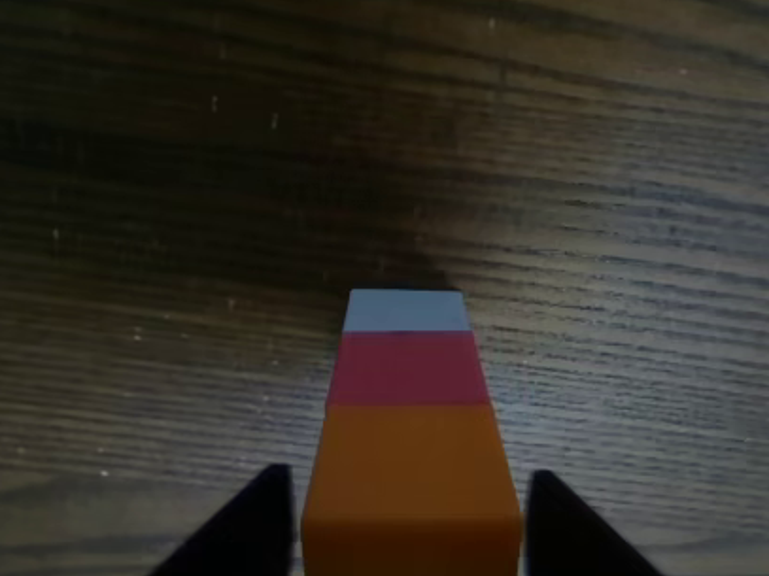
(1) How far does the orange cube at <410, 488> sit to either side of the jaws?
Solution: It comes to 0.2 centimetres right.
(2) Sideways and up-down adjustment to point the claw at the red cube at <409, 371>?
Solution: The move is 0.0 centimetres right and 1.5 centimetres up.
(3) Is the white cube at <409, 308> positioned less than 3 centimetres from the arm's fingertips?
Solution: no
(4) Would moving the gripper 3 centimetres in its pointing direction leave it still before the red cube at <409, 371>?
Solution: no
